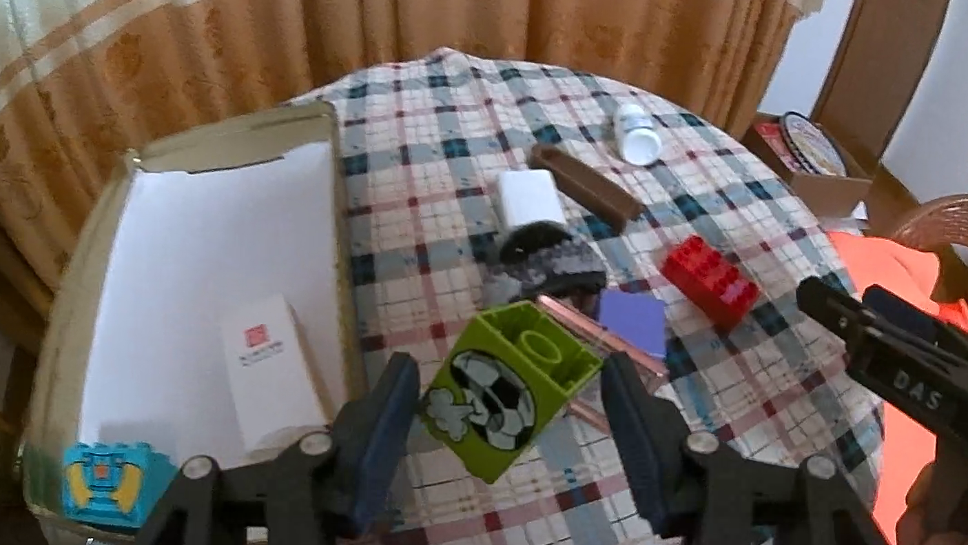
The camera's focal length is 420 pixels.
The real width of the green football-print block seen at (514,367) is roughly 0.030 m.
In this image, the depth of the green football-print block seen at (514,367) is roughly 0.096 m.
In camera coordinates, the white bottle seen at (636,130) has a depth of 0.314 m.
